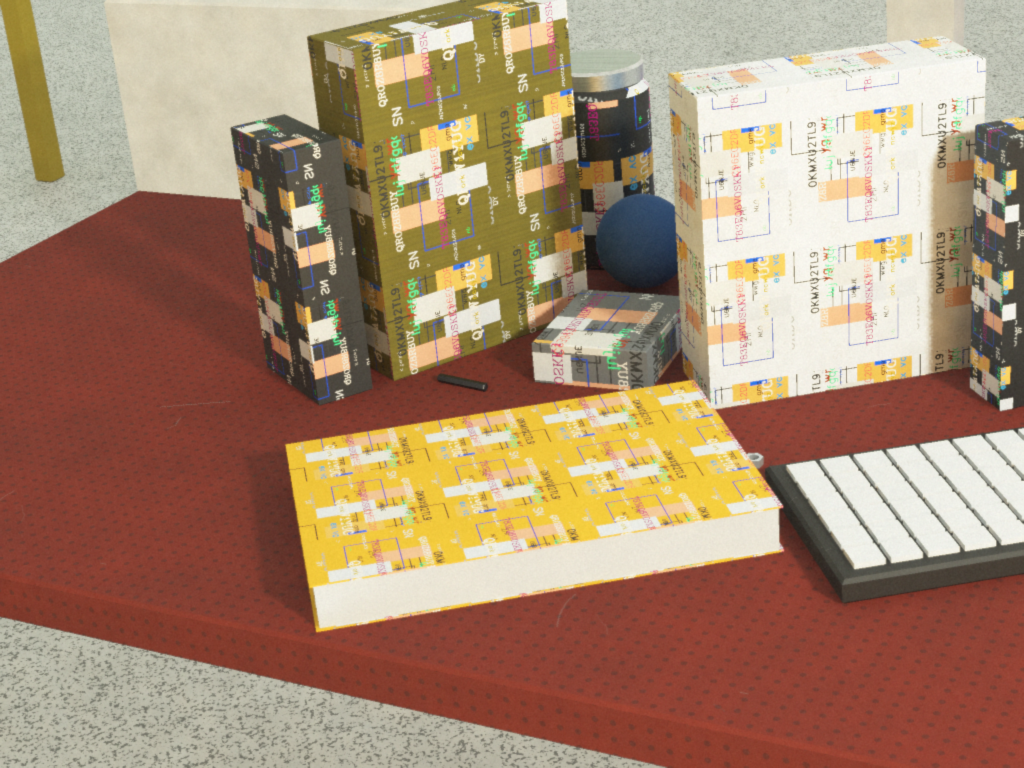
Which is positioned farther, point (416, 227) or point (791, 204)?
point (416, 227)

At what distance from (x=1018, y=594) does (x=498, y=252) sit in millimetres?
447

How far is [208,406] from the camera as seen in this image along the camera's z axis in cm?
116.9

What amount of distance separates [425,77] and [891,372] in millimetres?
340

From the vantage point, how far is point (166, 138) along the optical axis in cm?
288.6

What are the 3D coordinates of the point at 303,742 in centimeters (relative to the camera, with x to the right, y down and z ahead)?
(-22.8, 39.2, 197.9)

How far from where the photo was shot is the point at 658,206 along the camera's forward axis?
125.8 centimetres

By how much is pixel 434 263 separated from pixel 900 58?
31.9 centimetres

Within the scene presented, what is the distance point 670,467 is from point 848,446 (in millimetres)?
125

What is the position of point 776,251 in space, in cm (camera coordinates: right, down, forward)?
(15.6, -7.8, 106.5)

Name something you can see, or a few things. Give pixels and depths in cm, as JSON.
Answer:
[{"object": "box", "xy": [825, 217], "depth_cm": 106.3}]

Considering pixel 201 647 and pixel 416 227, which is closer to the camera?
pixel 201 647

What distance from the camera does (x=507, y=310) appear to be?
1.214 meters

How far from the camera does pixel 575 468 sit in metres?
0.986

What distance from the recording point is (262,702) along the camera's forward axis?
2057 mm

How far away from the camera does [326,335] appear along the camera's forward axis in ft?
3.739

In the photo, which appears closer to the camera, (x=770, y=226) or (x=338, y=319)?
(x=770, y=226)

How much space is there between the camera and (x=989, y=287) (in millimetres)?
1047
